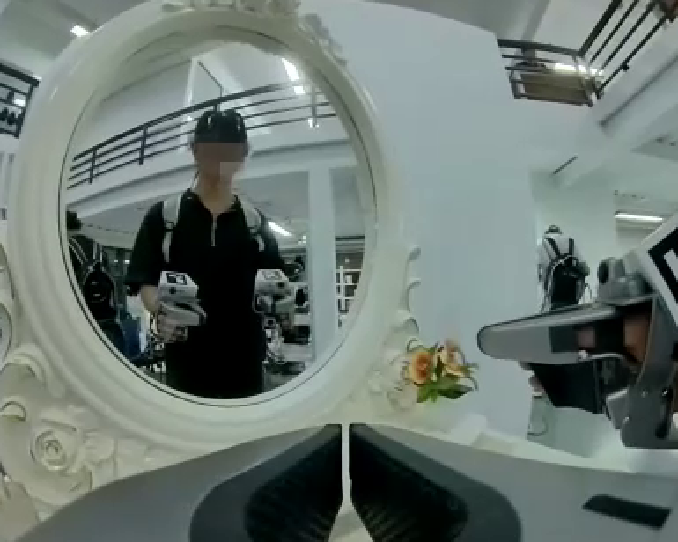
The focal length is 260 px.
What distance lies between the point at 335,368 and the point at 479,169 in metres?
0.597

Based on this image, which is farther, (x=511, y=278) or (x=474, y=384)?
(x=511, y=278)

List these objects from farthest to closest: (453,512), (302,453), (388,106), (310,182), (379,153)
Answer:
(310,182) → (388,106) → (379,153) → (302,453) → (453,512)

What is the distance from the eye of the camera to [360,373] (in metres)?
0.391

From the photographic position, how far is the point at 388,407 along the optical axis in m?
0.429

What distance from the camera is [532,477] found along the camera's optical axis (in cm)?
5.2

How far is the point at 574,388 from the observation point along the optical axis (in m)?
0.148

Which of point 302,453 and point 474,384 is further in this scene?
point 474,384

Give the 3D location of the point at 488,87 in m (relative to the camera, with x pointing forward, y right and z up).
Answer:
(0.703, 0.469, 0.597)

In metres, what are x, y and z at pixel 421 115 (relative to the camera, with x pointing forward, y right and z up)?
(0.559, 0.187, 0.361)

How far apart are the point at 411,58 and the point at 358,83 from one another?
30.7 cm

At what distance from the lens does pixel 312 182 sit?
2.640 meters

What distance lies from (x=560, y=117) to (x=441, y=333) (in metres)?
3.019

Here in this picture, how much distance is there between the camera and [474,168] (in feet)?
2.002

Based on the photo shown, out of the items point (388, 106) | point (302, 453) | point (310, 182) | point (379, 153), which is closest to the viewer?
point (302, 453)

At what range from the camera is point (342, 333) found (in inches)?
16.90

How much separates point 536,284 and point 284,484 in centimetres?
88.0

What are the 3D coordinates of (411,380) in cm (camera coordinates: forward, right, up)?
(40.9, 12.0, -18.2)

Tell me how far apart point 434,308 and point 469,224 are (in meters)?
0.227

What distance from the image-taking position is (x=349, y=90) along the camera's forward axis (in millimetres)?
427

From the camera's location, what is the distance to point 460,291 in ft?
1.783

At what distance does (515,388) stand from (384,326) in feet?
1.715

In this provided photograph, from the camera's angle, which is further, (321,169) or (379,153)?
(321,169)
